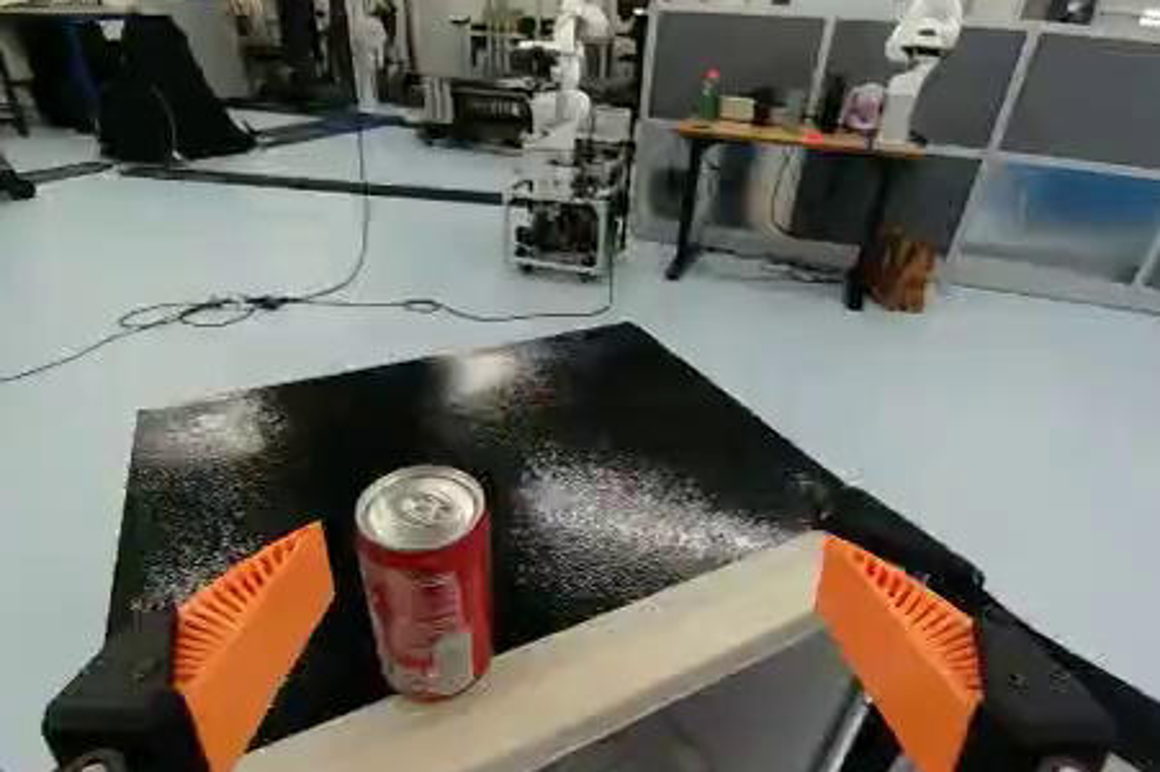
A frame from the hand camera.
In the real world, how wide is the red metal can?
A: 2.6cm
B: 5.4cm
-> B
What's the physical length of the red metal can?
A: 50.1cm
B: 11.3cm
C: 23.8cm
D: 105.6cm
-> B
What's the depth of the red metal can in this frame?
A: 13.3cm
B: 3.4cm
C: 6.7cm
D: 26.4cm
-> D
